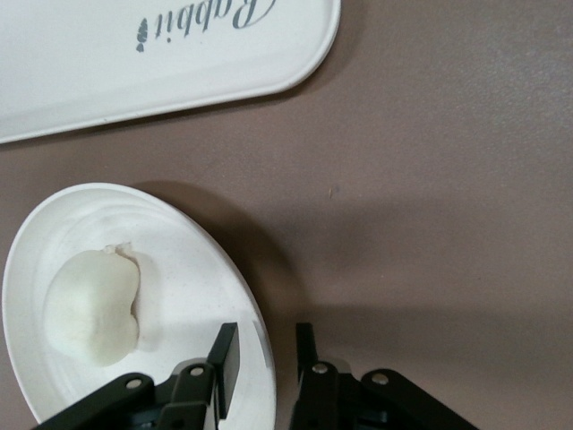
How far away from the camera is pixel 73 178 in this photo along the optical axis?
0.736ft

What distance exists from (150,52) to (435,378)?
0.218 meters

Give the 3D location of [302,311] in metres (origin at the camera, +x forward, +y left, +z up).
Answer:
(0.177, -0.007, -0.048)

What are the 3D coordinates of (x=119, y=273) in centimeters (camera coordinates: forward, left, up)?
(19.9, 9.8, -3.3)

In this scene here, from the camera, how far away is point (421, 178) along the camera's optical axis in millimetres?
149

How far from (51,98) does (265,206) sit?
160 millimetres

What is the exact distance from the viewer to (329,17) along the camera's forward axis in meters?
0.149

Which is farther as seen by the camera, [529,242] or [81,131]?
[81,131]

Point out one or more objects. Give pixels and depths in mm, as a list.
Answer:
- bun [90,305]: 182 mm
- plate [179,260]: 195 mm

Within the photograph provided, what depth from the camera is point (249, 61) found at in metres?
0.165

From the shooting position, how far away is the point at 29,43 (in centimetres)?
21.9

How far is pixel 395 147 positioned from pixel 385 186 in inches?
0.69

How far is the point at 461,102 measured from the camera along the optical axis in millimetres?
139

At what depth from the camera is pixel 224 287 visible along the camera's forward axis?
0.184 meters

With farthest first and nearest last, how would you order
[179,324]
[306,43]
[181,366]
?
[179,324] > [306,43] > [181,366]

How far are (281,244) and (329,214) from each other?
0.029 meters

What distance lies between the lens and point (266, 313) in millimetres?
185

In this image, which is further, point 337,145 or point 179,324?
point 179,324
